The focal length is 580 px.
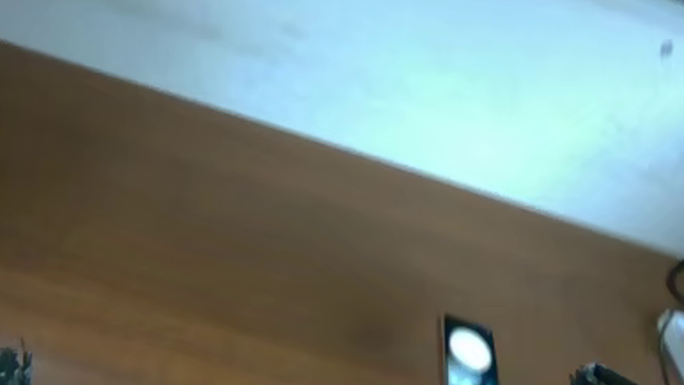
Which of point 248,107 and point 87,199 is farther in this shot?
point 248,107

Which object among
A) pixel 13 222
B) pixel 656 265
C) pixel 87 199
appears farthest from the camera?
pixel 656 265

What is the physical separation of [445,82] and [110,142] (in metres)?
0.506

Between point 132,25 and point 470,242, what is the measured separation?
0.615 m

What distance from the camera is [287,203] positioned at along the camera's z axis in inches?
32.35

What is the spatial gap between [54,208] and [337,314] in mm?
361

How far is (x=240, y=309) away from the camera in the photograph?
2.140 ft

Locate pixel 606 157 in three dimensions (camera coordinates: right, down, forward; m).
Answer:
(0.439, -0.059, 0.979)

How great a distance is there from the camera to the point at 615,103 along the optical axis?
919 mm

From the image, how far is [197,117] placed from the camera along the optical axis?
89.7 cm

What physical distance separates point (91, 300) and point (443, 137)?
605 mm

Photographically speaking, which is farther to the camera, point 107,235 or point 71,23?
point 71,23

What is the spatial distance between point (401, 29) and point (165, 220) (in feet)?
1.427

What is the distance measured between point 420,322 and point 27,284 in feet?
1.511

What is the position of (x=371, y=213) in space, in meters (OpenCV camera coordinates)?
(0.042, 0.032, 0.871)

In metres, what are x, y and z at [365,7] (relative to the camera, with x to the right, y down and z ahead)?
(0.033, -0.266, 0.831)

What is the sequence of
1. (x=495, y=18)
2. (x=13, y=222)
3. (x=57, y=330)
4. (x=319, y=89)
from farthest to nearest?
(x=319, y=89)
(x=495, y=18)
(x=13, y=222)
(x=57, y=330)

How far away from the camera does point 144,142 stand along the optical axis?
80.8cm

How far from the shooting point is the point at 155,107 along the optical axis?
88.1 cm

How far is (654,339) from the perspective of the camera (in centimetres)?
88.4

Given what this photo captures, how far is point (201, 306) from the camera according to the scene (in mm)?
637

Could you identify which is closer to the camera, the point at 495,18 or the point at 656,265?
the point at 495,18

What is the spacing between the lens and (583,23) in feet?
2.754
